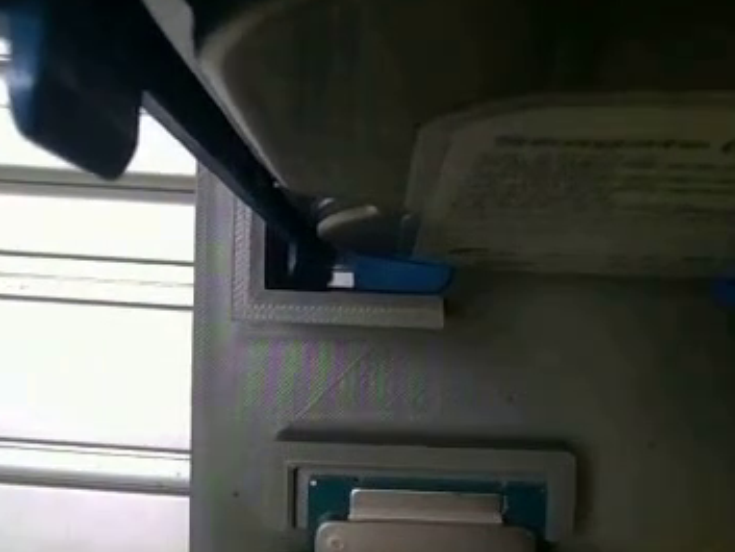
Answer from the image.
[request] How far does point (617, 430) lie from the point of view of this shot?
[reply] I'd say 161mm.
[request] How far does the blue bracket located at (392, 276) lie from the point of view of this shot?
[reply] I'd say 157mm.
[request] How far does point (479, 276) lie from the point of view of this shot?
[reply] I'd say 163mm.
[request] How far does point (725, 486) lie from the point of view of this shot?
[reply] I'd say 161mm.
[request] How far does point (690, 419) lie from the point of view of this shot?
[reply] I'd say 161mm.
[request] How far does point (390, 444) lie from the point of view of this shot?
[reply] I'd say 156mm.
